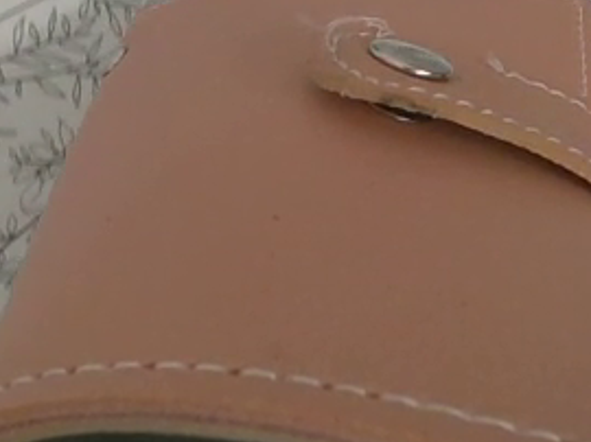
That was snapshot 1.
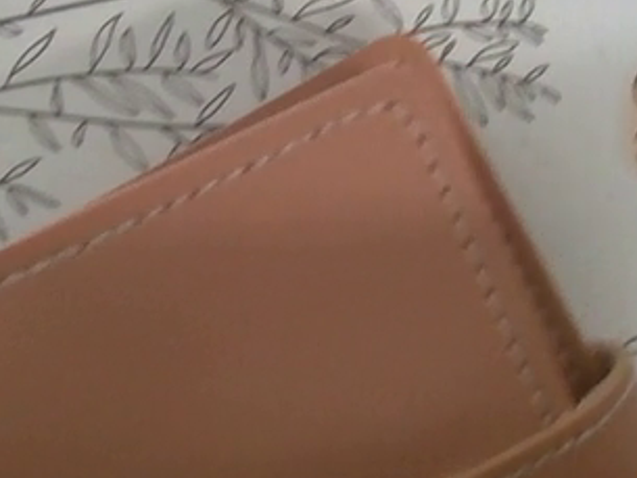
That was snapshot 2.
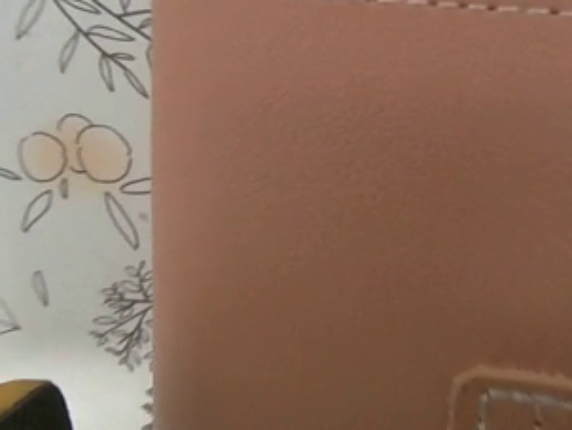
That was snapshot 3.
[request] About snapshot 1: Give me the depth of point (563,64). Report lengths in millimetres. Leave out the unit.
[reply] 113
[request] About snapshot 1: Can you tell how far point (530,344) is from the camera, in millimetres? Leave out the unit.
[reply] 66
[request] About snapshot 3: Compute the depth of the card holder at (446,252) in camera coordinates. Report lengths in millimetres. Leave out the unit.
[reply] 79
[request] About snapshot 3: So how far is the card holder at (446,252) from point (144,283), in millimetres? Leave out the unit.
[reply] 60
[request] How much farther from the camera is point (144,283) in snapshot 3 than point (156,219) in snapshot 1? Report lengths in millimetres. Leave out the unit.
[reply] 50
